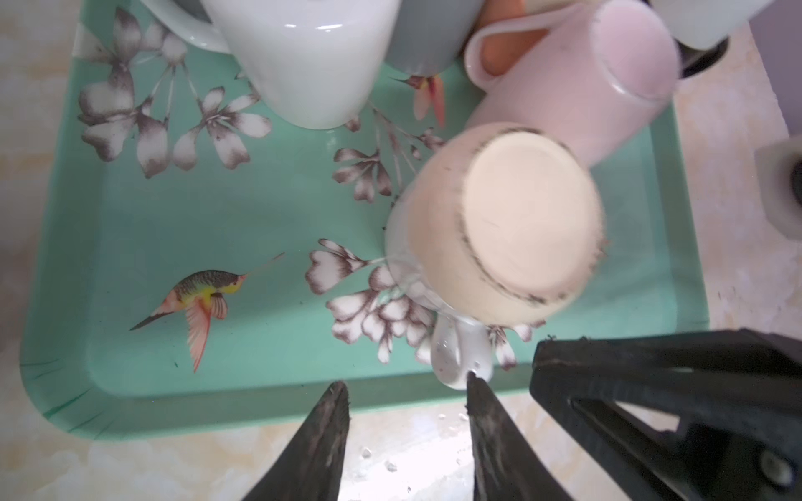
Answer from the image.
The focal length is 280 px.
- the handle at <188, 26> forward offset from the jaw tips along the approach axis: 14.8cm.
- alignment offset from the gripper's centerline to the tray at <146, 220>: Left 14.7cm / up 2.5cm.
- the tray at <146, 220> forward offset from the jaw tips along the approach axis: 8.5cm.
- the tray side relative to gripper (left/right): Left.
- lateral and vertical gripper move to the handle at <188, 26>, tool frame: Left 13.4cm / up 12.0cm.
